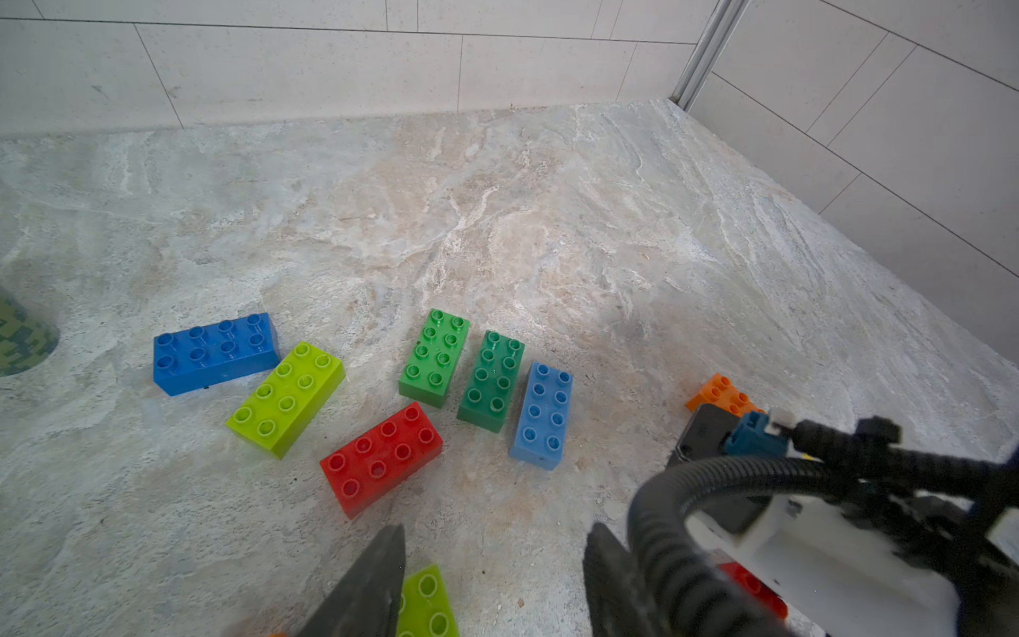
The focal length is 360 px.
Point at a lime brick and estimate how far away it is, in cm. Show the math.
Location: (288, 399)
Edges: (266, 379), (313, 416)
Size in pixels = √((313 - 266)² + (416 - 379)²) = 60 px
True size ≈ 3.5 cm
Depth = focal length · true size / size in pixels = 360 · 3.5 / 60 = 21.0 cm
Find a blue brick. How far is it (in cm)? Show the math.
Location: (228, 350)
Edges: (207, 325), (220, 382)
Size in pixels = √((220 - 207)² + (382 - 325)²) = 58 px
True size ≈ 3.5 cm
Depth = focal length · true size / size in pixels = 360 · 3.5 / 58 = 21.7 cm
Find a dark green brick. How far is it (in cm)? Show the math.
Location: (483, 410)
Edges: (478, 425), (508, 338)
Size in pixels = √((508 - 478)² + (425 - 338)²) = 92 px
True size ≈ 6.2 cm
Depth = focal length · true size / size in pixels = 360 · 6.2 / 92 = 24.3 cm
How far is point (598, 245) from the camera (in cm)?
37.4
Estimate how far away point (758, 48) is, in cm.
56.5
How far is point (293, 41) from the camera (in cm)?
37.9
